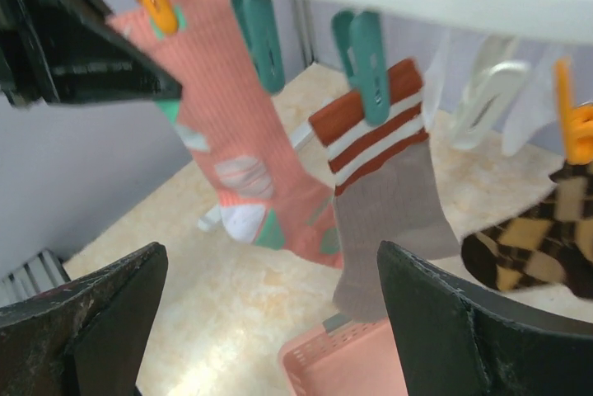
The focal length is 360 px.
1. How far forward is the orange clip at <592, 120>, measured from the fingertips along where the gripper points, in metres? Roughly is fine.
0.06 m.
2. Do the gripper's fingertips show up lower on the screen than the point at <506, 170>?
Yes.
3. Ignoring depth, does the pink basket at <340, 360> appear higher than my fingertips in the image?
No.
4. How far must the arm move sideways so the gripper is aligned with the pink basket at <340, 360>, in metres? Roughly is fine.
0.08 m right.
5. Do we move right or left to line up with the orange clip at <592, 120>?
Right.
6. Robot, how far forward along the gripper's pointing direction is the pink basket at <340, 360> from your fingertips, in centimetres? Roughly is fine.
6 cm.
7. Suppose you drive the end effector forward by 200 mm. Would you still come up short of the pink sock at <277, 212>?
No.
